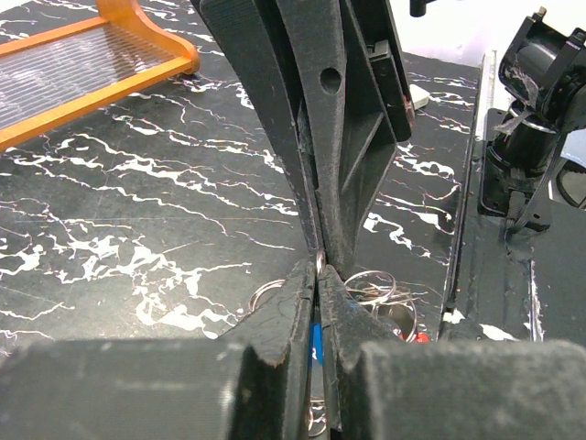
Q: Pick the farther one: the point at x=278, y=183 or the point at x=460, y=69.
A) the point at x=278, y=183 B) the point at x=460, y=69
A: B
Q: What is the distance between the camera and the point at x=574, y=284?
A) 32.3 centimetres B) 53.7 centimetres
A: A
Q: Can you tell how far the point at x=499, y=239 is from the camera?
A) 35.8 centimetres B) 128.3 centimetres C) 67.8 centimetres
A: A
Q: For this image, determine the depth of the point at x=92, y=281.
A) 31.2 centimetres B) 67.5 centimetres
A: A
